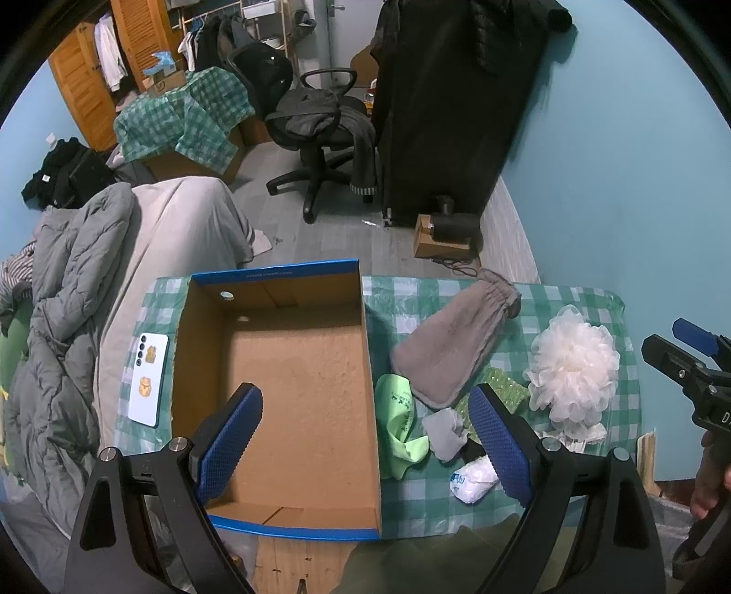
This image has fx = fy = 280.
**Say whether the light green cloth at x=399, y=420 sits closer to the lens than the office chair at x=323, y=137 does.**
Yes

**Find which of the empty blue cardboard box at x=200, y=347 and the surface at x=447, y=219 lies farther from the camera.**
The surface at x=447, y=219

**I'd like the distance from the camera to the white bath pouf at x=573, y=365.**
24.4 cm

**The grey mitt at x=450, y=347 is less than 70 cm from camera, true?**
Yes

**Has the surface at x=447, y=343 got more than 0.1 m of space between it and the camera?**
Yes

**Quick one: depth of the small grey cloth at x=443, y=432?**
30.5 cm

